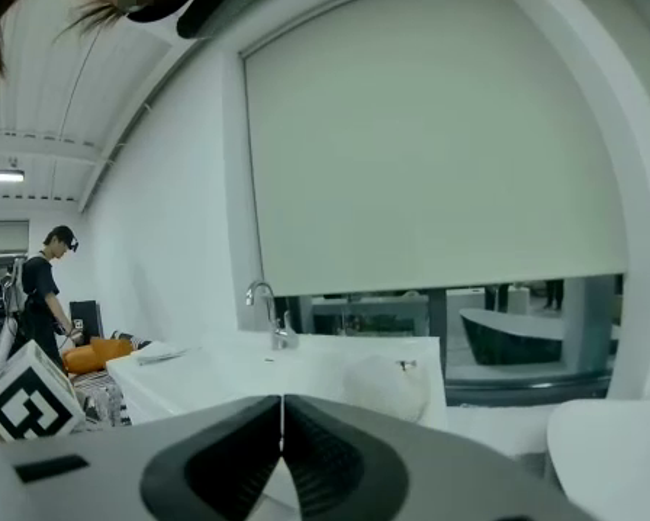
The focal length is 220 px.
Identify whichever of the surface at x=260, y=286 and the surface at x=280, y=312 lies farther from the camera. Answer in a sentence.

I think the surface at x=280, y=312.

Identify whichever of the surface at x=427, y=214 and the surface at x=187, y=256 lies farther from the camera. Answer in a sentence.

I think the surface at x=187, y=256.

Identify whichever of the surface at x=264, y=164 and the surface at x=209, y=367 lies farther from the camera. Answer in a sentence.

I think the surface at x=264, y=164.

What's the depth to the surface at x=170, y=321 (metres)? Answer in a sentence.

Its depth is about 1.107 meters.

